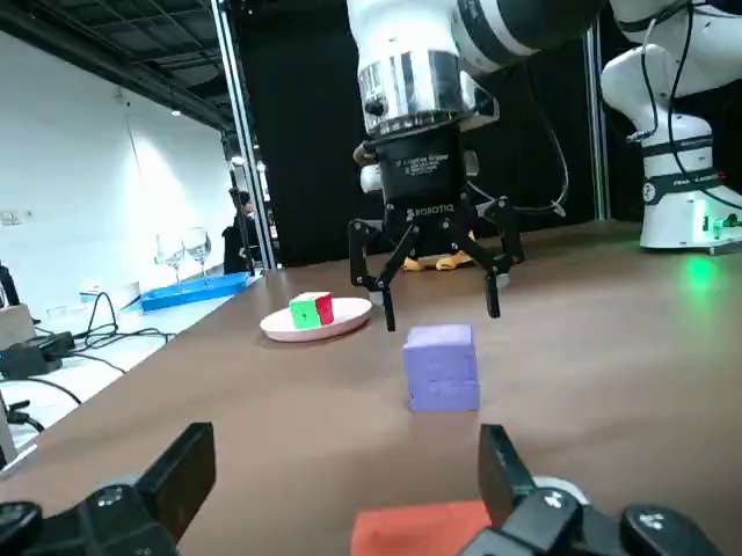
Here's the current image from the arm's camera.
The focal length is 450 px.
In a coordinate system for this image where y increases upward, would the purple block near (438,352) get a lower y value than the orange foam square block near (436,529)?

no

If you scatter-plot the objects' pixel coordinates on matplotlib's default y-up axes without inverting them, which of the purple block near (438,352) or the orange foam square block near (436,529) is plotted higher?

the orange foam square block

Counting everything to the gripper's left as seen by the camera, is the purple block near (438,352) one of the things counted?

no

